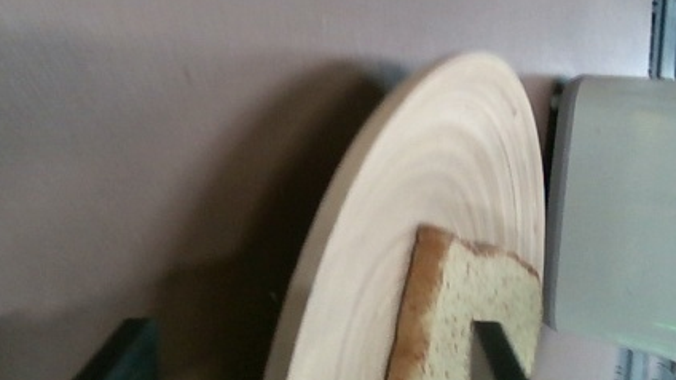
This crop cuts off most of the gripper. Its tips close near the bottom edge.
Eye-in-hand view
end effector tip to the bread at x=461, y=281 distance (centimeters): 13
